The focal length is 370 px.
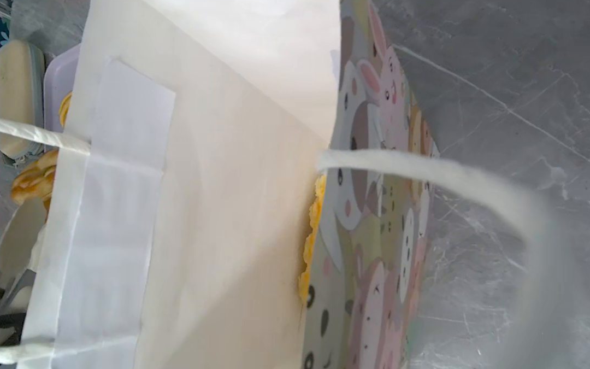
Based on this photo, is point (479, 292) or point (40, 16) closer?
point (479, 292)

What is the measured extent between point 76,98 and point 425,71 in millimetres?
305

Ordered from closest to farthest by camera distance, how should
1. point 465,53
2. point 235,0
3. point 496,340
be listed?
point 235,0 → point 496,340 → point 465,53

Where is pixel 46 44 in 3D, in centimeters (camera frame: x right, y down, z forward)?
(-42.1, -22.2, 63.6)

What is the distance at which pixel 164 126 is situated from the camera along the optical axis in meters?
0.190

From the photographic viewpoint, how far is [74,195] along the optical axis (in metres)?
0.157

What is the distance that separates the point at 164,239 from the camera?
199 mm

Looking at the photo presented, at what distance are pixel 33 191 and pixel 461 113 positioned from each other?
19.95 inches

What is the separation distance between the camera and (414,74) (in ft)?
1.191

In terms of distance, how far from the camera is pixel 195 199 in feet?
0.709

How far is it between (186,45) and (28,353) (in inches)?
5.72

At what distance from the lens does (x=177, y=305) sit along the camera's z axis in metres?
0.209

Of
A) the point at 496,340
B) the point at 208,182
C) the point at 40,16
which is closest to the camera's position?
the point at 208,182

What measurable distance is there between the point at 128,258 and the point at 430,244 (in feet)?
0.844

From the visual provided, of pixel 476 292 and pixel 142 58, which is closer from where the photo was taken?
pixel 142 58

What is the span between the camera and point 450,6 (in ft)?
1.176

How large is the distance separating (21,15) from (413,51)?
0.709 metres

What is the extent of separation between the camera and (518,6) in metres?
0.333

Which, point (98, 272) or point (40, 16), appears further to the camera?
point (40, 16)

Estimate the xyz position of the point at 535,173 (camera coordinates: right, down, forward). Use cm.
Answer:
(20.2, -0.8, 30.8)

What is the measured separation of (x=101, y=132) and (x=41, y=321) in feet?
0.253

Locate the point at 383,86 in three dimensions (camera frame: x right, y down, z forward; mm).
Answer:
(35, -35, 144)

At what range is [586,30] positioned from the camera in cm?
30.8
